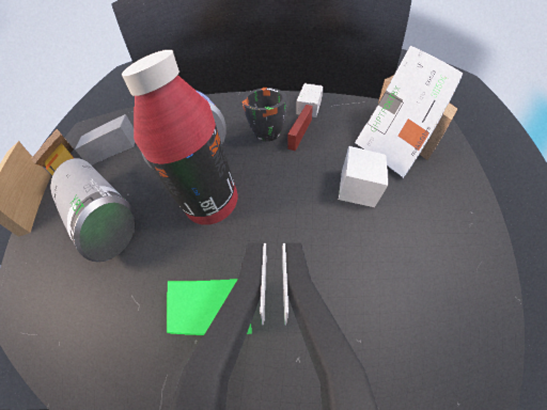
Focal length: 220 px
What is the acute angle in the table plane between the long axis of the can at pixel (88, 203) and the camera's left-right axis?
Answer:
31°
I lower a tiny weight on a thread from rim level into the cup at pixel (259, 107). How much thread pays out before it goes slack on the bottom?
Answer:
1.8 inches
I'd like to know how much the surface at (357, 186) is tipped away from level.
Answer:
90°
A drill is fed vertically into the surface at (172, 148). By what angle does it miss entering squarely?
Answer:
89°
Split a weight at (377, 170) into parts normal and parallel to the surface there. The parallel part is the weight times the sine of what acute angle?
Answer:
0°
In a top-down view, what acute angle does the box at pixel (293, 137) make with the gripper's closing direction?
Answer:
67°
